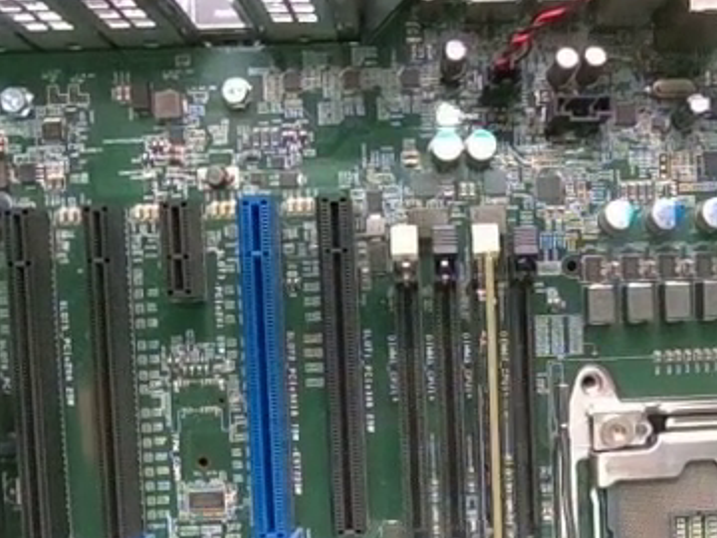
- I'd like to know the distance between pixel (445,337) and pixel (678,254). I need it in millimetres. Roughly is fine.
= 68
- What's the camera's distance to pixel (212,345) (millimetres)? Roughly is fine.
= 219
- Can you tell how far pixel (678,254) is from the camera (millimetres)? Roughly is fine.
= 209
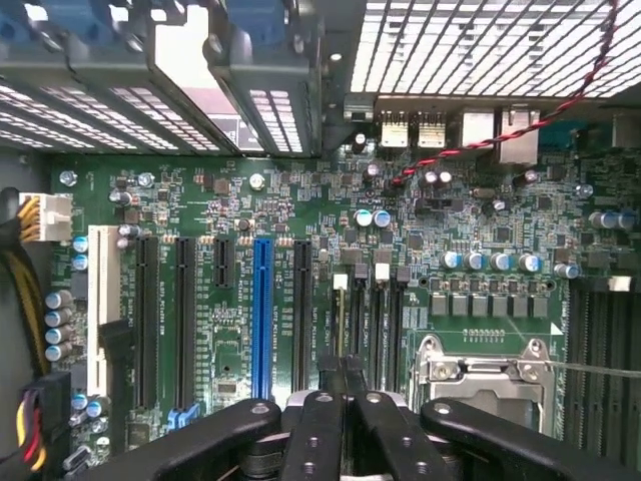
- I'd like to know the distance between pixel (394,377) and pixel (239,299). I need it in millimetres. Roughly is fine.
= 91
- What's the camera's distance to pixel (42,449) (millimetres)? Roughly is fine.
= 176
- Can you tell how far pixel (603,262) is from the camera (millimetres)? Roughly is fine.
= 200
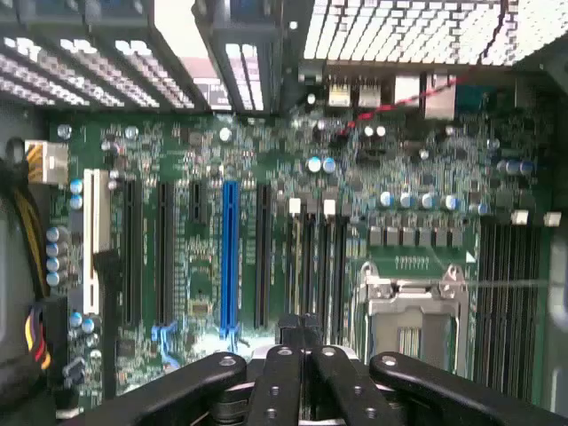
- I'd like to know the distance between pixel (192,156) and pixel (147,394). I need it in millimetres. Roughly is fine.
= 161
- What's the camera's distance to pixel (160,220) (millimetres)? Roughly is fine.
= 215
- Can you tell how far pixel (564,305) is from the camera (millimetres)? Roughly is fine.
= 218
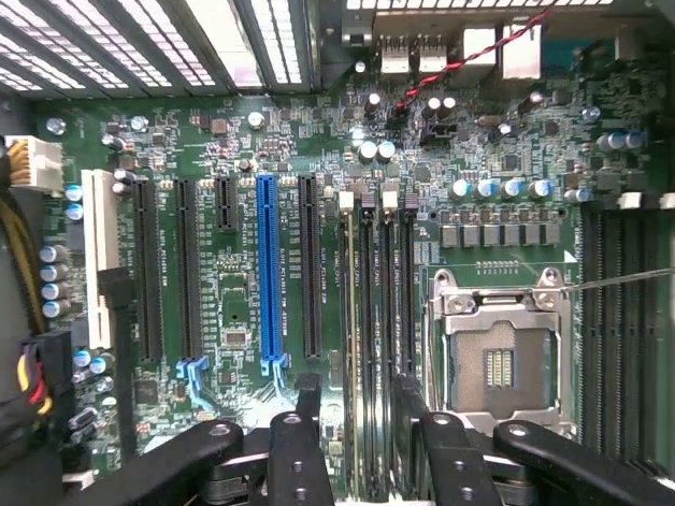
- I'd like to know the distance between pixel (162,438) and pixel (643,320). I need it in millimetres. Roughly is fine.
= 258
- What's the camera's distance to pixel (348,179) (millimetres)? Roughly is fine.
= 216
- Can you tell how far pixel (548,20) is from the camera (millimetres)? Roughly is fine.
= 188
